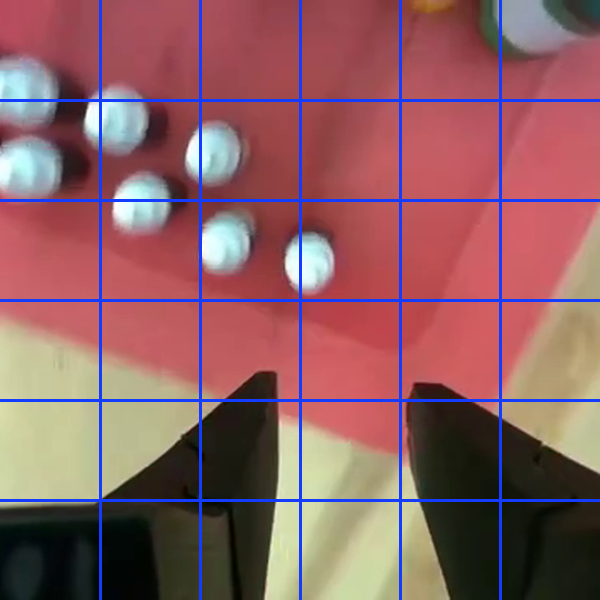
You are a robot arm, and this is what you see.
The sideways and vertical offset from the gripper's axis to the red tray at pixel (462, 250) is 0.057 metres to the right and 0.000 metres up.
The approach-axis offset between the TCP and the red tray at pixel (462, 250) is 0.123 metres.
